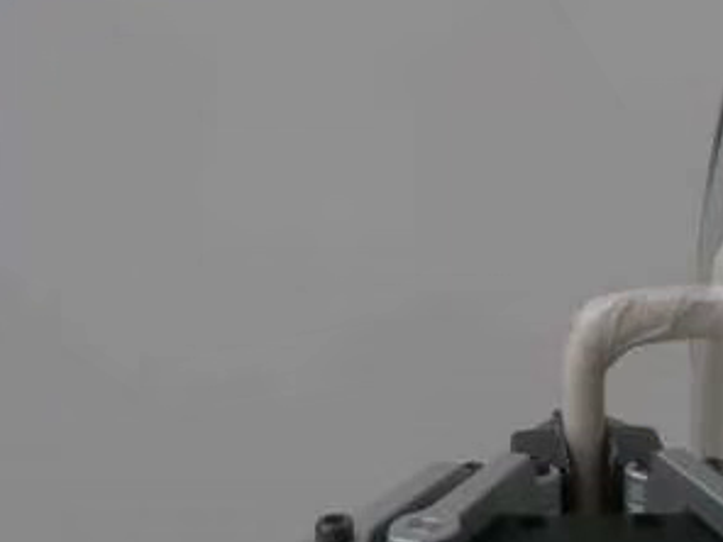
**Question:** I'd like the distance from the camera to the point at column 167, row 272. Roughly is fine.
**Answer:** 59cm.

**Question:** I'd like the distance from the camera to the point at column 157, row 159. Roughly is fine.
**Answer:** 59cm.

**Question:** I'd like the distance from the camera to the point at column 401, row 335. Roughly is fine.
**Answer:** 55cm.

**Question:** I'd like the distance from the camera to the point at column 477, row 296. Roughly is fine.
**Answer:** 53cm.

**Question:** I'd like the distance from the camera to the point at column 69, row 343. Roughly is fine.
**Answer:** 60cm.

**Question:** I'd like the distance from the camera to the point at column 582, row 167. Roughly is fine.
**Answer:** 52cm.

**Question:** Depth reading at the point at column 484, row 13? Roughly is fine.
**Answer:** 54cm.

